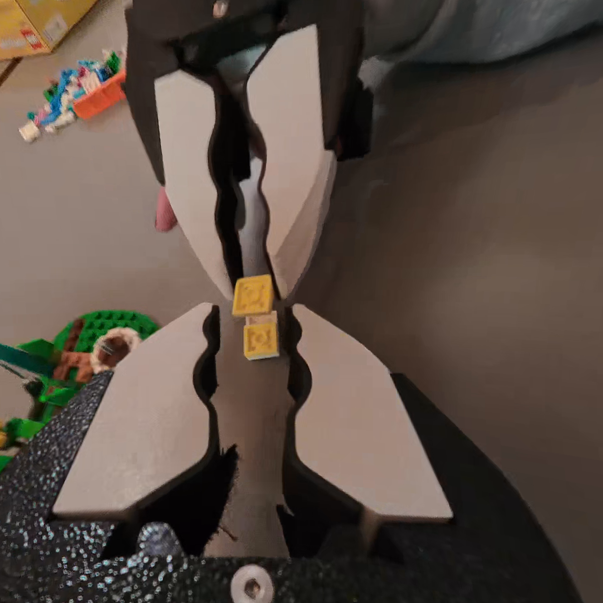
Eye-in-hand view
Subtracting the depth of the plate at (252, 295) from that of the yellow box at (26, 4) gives 25.2 cm.
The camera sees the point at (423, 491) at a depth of 6.7 cm.
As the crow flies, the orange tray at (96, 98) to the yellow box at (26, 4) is 19.9 cm.
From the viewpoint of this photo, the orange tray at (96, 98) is 32.6 cm away.
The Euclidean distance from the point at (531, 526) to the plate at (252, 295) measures 10.6 cm.
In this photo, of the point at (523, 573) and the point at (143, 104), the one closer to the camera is the point at (523, 573).
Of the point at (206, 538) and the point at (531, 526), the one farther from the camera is the point at (206, 538).
